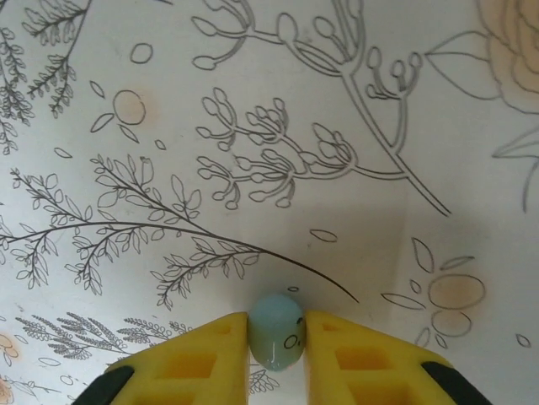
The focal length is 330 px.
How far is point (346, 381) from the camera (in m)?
0.058
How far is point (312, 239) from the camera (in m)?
0.085
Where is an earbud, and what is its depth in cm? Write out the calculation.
Location: (276, 327)
Edges: (276, 294), (276, 371)
Size in pixels = 371 - 294 = 77 px
Real size ≈ 2.0 cm
Depth = focal length * real size / size in pixels = 330 * 2.0 / 77 = 8.6 cm
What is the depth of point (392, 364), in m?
0.065
